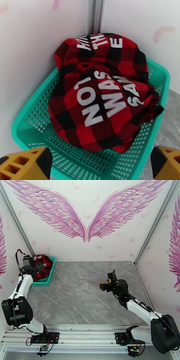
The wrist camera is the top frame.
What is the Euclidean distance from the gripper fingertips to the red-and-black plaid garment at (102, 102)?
142 millimetres
